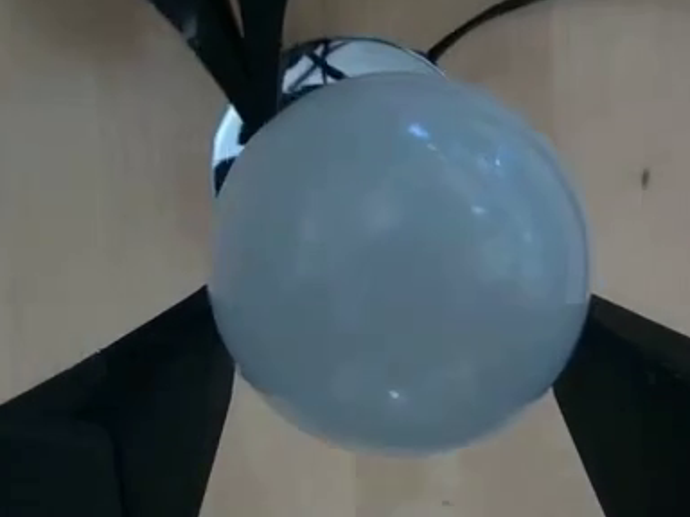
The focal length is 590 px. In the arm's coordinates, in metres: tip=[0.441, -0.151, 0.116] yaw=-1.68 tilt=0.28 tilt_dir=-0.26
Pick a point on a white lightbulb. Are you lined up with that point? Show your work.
White lightbulb: at (401, 262)
Going straight down, the gripper lands at: (388, 299)
Gap right in the image ~ -0.002 m
Gap up in the image ~ 0.013 m
Image right, in the arm's axes = (cos(yaw), sin(yaw)) = (cos(-1.68), sin(-1.68)) = (-0.109, -0.994)
Image up, in the arm's axes = (-sin(yaw), cos(yaw)) = (0.994, -0.109)
Move = gap right * image right + gap up * image up = -0.002 * (-0.109, -0.994) + 0.013 * (0.994, -0.109) = (0.013, 0.001) m
Target = tip + move = (0.441, -0.151) + (0.013, 0.001) = (0.454, -0.150) m
Distance to move = sqrt(0.013**2 + 0.001**2) = 0.013 m
Lined up (within 0.02 m)? 0.013 < 0.02, so yes
